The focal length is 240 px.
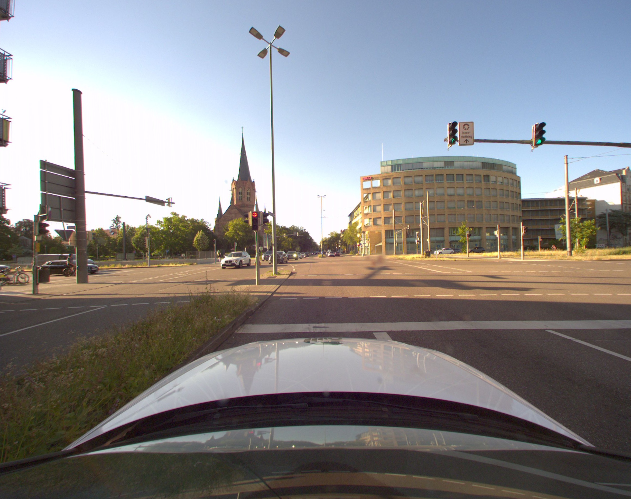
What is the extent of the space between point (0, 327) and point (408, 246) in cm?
6635

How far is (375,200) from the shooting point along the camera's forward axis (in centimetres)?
6570

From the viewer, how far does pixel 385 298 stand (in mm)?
7111

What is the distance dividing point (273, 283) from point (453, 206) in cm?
6528

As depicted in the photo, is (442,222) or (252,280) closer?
(252,280)

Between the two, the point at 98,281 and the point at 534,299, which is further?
the point at 98,281

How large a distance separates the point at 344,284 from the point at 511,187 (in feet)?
265

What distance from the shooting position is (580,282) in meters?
9.48

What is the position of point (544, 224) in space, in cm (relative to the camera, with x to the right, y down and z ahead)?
(7334, -771, 7696)

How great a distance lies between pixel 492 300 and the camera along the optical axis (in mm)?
6646

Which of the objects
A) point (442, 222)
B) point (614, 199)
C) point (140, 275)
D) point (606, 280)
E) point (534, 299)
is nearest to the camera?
point (534, 299)

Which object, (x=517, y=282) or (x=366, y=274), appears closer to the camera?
(x=517, y=282)

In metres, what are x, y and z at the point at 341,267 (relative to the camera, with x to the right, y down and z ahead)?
(1.72, 1.48, 18.39)

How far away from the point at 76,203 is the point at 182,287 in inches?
389

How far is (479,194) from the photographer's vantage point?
63.2 metres

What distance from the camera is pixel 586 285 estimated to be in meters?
8.73

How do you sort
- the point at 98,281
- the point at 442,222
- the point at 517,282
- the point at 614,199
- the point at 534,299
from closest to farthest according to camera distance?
1. the point at 534,299
2. the point at 517,282
3. the point at 98,281
4. the point at 442,222
5. the point at 614,199

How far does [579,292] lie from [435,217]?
6005 cm

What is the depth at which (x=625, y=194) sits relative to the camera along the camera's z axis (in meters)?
74.1

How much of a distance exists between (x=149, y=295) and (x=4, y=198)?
25.3ft

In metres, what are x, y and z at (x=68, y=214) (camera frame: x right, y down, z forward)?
(-15.03, -1.97, 14.08)

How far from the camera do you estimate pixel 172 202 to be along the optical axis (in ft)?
73.2

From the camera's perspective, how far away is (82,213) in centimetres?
1432
